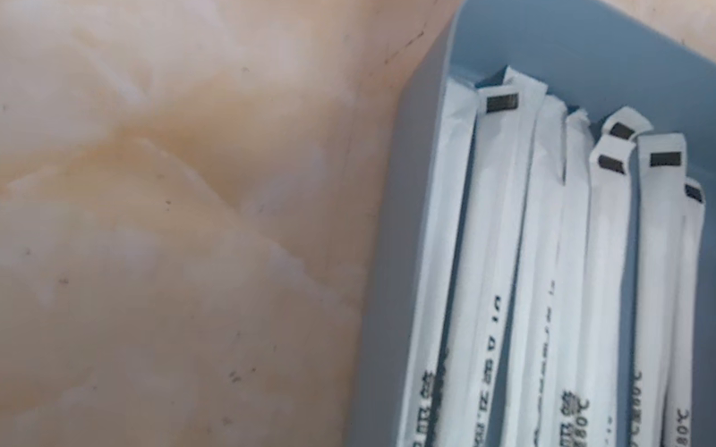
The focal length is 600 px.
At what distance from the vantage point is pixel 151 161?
0.457 ft

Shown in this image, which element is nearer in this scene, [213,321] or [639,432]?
[213,321]

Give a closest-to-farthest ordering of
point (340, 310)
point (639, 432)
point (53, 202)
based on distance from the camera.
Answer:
point (53, 202), point (340, 310), point (639, 432)

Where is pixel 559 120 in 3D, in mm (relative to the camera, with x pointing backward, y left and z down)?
(-178, -62, -30)

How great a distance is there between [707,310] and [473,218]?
103 mm

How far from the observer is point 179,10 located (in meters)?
0.146

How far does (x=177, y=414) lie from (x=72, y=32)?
8.1 centimetres

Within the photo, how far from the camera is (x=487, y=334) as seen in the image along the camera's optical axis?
0.510ft

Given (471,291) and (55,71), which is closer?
(55,71)

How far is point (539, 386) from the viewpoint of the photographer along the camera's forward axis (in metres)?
0.159

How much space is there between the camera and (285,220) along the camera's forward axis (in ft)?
0.490

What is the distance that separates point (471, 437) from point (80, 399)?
0.088 m

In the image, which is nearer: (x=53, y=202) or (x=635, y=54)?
(x=53, y=202)

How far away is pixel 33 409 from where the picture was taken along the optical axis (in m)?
0.126

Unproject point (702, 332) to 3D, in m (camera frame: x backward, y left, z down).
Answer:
(-0.199, -0.119, 0.035)

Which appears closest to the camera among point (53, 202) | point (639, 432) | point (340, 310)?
point (53, 202)

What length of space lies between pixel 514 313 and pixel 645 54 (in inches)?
3.05

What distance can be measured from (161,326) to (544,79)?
12.2 cm

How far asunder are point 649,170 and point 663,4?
0.070 meters

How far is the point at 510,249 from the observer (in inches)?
6.45

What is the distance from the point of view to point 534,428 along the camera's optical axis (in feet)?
0.517

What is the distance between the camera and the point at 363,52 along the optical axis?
16.4 centimetres

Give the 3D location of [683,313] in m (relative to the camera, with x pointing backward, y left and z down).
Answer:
(-0.185, -0.105, 0.027)
